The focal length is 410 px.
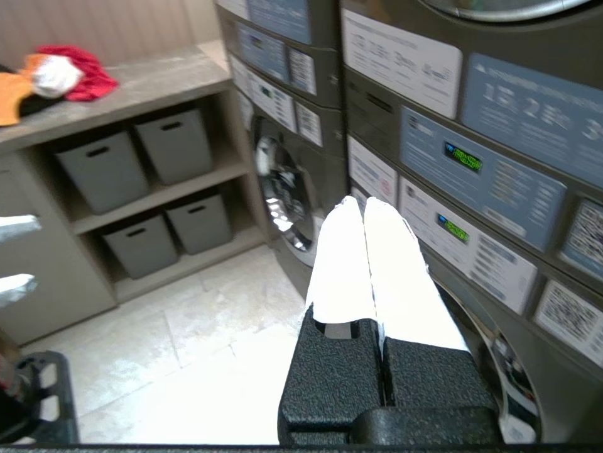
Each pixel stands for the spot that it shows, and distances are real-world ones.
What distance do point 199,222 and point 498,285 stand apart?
147.5cm

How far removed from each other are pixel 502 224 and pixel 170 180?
55.52 inches

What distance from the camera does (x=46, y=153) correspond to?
1.525m

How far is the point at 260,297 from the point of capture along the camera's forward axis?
5.901 ft

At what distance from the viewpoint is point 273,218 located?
1540mm

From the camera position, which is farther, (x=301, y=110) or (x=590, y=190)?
(x=301, y=110)

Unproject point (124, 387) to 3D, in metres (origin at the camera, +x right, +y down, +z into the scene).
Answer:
(-0.648, 0.590, 1.552)

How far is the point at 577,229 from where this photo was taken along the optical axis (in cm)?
45.1

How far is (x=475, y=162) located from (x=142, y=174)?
4.489 feet

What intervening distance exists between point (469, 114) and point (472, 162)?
66 mm

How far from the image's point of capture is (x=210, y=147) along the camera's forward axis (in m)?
1.792

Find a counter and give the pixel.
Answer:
(164, 76)

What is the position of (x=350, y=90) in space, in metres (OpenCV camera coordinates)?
(0.092, -0.251, 0.753)

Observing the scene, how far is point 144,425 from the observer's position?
143.1cm

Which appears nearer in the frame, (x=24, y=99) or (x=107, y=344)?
(x=24, y=99)

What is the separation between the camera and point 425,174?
650 millimetres

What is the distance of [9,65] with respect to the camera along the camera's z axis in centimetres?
156.0

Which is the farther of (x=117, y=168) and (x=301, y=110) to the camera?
(x=117, y=168)
